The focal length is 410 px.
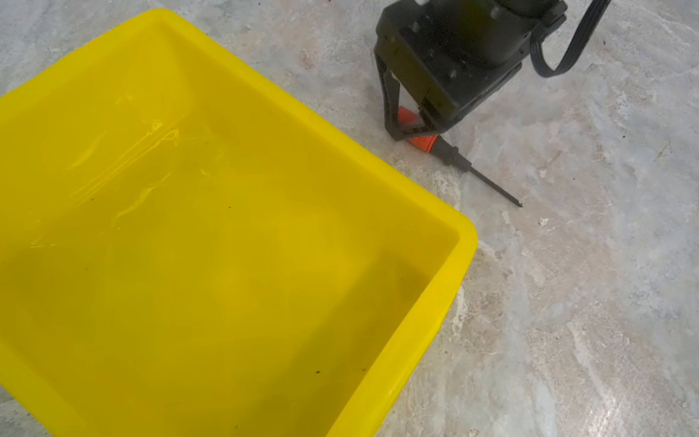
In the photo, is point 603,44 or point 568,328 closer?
point 568,328

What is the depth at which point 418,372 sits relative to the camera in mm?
247

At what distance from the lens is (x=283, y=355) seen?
0.25 meters

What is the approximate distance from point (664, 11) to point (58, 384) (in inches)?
22.91

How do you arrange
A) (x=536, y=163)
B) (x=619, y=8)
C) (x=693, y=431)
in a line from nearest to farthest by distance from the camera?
(x=693, y=431) < (x=536, y=163) < (x=619, y=8)

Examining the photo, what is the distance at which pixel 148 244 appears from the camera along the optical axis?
28.5cm

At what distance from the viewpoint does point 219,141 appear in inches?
12.50

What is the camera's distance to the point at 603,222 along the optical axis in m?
0.29

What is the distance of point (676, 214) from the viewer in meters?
0.29

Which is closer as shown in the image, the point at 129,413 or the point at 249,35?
the point at 129,413

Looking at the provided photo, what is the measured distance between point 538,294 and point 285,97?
0.670 ft

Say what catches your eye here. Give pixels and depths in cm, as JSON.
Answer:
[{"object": "bin", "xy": [279, 100], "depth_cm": 24.2}]

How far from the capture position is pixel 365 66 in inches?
14.15

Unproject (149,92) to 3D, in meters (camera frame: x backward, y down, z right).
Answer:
(-0.292, -0.076, -0.126)

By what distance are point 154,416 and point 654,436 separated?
0.970 feet

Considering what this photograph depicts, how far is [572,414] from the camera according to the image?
232mm

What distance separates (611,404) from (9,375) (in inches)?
12.08

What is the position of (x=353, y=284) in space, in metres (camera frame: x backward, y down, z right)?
(-0.269, 0.041, 0.005)
